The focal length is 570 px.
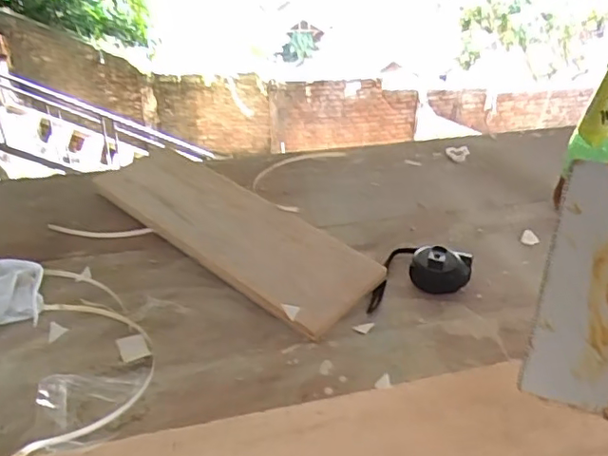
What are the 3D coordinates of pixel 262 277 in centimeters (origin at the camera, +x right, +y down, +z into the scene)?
(-4.8, 5.8, 66.3)

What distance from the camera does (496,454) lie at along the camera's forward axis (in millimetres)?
470

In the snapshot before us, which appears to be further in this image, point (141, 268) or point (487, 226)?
point (487, 226)

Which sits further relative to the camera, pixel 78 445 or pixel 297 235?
pixel 297 235

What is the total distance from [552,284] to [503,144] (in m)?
0.65

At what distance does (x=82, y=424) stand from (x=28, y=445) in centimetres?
4.7

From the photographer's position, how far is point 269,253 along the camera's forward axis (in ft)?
2.27

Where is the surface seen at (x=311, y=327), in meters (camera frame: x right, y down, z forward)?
(0.008, 0.105, 0.604)

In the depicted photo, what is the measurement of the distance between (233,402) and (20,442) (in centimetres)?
18.7

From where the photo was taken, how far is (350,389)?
0.55 metres

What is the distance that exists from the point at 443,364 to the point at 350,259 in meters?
0.17

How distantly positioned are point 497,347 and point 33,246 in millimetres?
591

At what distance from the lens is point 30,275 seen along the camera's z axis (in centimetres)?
66.8

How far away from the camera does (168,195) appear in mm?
796

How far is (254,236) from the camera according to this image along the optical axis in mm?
716

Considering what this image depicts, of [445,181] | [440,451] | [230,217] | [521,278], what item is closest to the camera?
[440,451]

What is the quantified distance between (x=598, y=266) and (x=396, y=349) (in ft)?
0.93

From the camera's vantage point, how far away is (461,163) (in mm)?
890

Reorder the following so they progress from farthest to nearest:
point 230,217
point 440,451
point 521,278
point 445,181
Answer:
point 445,181, point 230,217, point 521,278, point 440,451

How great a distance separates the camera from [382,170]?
87.0 cm

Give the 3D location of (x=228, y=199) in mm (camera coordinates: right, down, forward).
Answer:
(-104, -40, 787)

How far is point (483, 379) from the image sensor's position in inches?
21.26
